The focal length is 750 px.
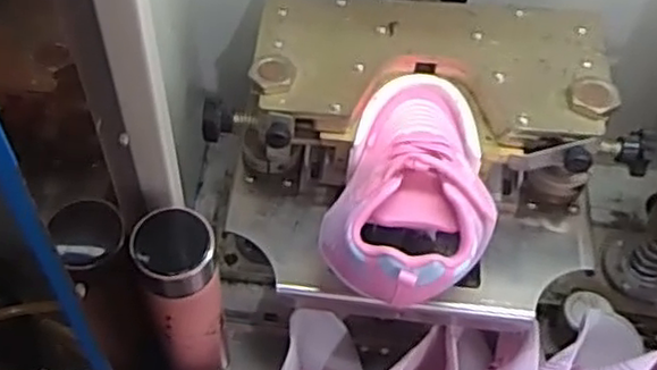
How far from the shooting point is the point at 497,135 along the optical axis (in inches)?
24.25

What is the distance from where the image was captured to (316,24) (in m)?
0.662

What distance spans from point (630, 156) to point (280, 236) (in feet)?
0.938

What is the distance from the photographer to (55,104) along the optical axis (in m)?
0.628

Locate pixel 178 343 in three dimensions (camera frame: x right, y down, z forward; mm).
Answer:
(-130, 137, 630)

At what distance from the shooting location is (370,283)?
54.9 cm

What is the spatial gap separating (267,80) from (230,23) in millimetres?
207

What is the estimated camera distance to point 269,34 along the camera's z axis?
2.138ft

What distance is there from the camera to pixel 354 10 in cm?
67.1

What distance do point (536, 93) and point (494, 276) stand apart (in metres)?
0.150

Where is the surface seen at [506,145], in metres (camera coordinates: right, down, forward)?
(0.136, -0.029, 0.618)

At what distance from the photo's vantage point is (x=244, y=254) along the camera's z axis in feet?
2.598

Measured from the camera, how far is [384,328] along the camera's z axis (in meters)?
0.766

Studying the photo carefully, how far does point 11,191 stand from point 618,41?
0.614 metres

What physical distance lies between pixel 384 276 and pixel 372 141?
144 mm

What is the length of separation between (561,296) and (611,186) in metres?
0.179

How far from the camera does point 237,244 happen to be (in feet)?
2.605

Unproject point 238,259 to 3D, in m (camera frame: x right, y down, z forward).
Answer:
(-0.097, 0.080, 0.792)
